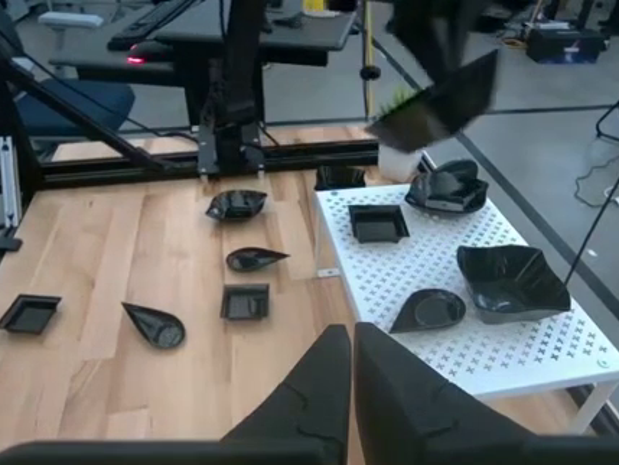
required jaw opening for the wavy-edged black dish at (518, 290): 8.3 centimetres
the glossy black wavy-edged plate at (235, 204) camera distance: 77.1 centimetres
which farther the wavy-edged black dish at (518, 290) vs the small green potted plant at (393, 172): The small green potted plant
